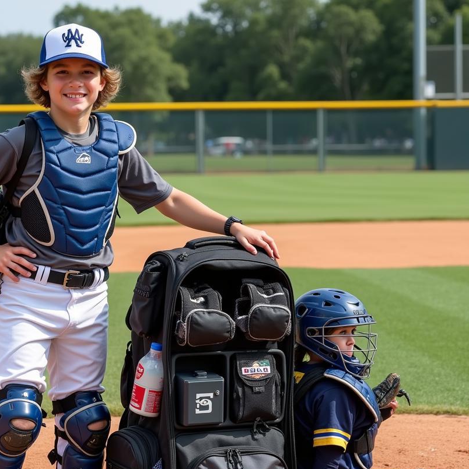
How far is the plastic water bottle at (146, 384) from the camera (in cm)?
654.3
